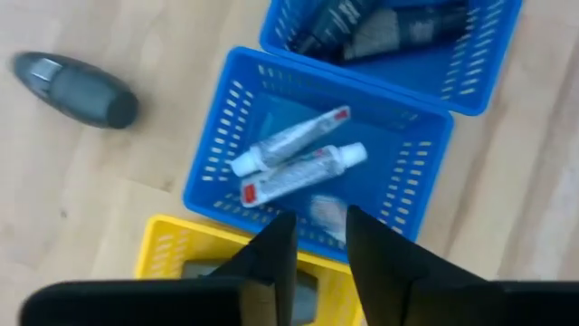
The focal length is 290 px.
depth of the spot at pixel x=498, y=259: 23.9 cm.
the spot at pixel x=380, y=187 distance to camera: 24.1 cm.
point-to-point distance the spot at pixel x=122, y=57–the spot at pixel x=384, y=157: 24.1 cm.
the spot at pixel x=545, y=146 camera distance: 23.7 cm.
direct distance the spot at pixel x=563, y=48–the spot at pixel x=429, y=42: 11.7 cm.
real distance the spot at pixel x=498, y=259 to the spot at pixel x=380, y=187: 11.4 cm.
